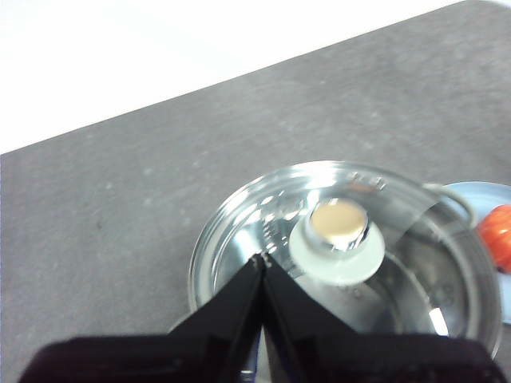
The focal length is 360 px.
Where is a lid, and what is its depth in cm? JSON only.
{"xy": [371, 242], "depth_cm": 26.0}
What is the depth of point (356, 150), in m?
0.601
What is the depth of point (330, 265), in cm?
25.7
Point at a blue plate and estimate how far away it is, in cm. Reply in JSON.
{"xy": [485, 195], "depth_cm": 49.6}
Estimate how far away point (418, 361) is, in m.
0.052
